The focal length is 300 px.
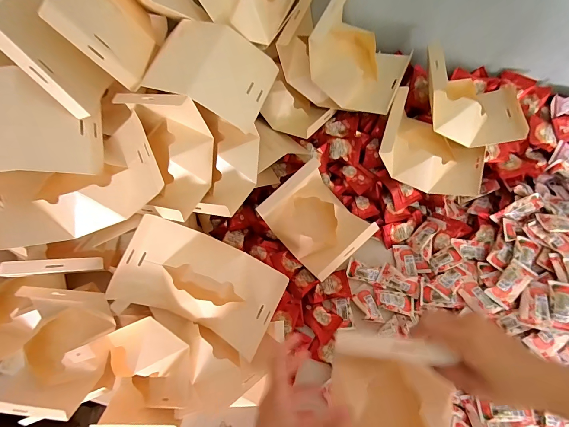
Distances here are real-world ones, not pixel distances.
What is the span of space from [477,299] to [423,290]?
0.082m

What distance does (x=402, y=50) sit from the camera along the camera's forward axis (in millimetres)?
533

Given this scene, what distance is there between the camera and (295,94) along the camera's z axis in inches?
21.44

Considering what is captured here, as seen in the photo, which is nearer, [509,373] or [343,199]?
[509,373]

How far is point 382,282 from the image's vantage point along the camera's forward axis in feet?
1.744

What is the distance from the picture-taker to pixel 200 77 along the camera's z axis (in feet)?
1.259

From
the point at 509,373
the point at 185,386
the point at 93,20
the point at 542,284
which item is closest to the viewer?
the point at 509,373

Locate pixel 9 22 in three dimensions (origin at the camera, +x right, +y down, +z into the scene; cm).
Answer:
(-29.1, -20.2, 31.3)

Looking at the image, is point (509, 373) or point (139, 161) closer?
point (509, 373)

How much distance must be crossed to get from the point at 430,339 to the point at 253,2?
452mm

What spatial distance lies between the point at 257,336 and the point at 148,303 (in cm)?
16.4

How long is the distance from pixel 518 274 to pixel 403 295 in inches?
6.96

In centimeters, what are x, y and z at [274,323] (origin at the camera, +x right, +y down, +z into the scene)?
(-1.6, 17.2, 46.3)

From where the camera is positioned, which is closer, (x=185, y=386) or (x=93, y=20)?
(x=93, y=20)

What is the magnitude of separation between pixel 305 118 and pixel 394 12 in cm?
22.2

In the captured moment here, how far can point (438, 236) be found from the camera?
0.534 m

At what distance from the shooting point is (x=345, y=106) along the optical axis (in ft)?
1.612

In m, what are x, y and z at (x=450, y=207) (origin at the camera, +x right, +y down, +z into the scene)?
(0.317, -0.012, 0.567)

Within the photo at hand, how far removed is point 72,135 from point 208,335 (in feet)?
1.093

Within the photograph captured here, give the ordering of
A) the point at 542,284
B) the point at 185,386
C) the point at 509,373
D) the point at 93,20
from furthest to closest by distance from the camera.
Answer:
the point at 542,284
the point at 185,386
the point at 93,20
the point at 509,373

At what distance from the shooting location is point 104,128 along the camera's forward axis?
438mm

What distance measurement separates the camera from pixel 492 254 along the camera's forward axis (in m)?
0.503

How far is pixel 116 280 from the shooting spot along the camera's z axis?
0.400 m
